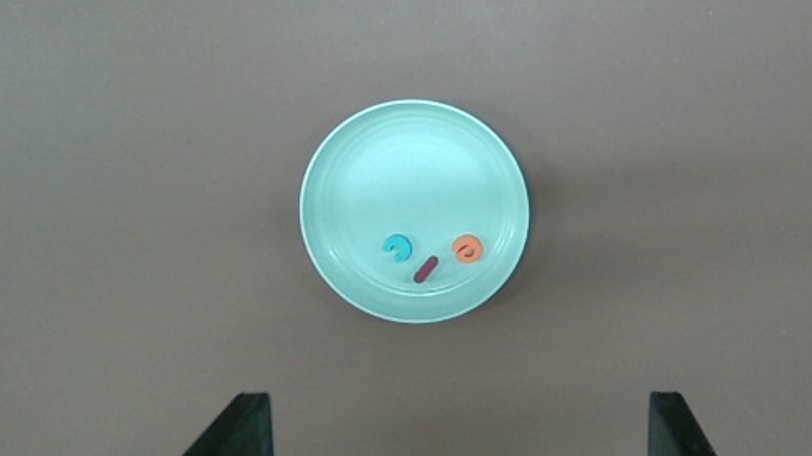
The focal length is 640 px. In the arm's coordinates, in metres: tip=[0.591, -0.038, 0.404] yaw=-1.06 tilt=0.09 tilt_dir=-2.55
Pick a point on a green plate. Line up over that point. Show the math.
Green plate: pixel (368, 167)
Spot straight below the gripper: (487, 153)
Offset right in the picture ≈ -0.106 m
Offset up in the picture ≈ -0.011 m
Picture right, in the arm's axes = (cos(yaw), sin(yaw)) = (cos(-1.06), sin(-1.06)) = (0.489, -0.872)
Picture up, in the arm's axes = (-sin(yaw), cos(yaw)) = (0.872, 0.489)
Move = offset right · picture right + offset up · picture up = -0.106 · (0.489, -0.872) + (-0.011) · (0.872, 0.489) = (-0.061, 0.087) m
Target = tip + move = (0.591, -0.038) + (-0.061, 0.087) = (0.530, 0.049) m
Length of the move = √((-0.061)² + 0.087²) = 0.106 m
Lined up before the move (within 0.02 m)? 0.106 ≥ 0.02, so no
